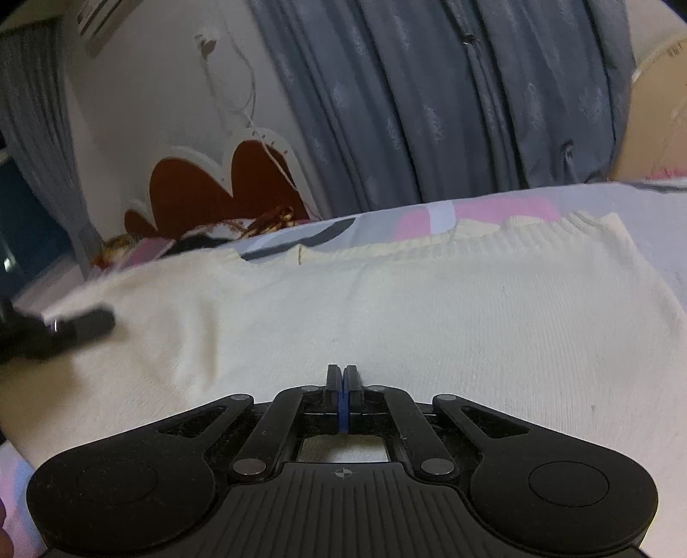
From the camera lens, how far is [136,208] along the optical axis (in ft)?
5.263

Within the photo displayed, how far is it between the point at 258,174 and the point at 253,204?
0.146 metres

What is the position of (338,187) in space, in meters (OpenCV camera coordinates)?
(-0.022, -0.421, 1.162)

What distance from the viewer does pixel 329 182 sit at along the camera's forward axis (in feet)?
3.808

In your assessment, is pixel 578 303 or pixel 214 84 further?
pixel 214 84

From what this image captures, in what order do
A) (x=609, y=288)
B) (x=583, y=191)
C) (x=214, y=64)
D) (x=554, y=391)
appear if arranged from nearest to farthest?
1. (x=554, y=391)
2. (x=609, y=288)
3. (x=583, y=191)
4. (x=214, y=64)

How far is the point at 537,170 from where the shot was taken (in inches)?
33.38

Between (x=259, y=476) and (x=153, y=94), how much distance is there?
183.9cm

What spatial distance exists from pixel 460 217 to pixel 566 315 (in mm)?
152

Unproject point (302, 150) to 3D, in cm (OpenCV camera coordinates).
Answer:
(-16.5, -58.7, 116.5)

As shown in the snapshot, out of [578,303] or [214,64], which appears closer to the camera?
[578,303]

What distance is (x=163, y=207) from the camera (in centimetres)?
151.7

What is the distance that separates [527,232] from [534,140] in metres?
0.895

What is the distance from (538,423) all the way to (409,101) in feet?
3.497

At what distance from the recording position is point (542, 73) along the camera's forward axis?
2.169 ft

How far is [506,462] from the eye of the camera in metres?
0.053

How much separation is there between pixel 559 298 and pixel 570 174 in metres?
0.964

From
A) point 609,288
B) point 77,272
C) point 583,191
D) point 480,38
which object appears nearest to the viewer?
point 609,288

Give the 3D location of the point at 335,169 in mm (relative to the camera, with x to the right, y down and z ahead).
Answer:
(-32, -480, 1121)

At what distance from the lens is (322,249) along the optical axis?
30.3 centimetres

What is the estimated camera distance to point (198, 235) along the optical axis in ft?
3.284

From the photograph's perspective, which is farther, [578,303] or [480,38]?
[480,38]

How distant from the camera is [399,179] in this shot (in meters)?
1.057
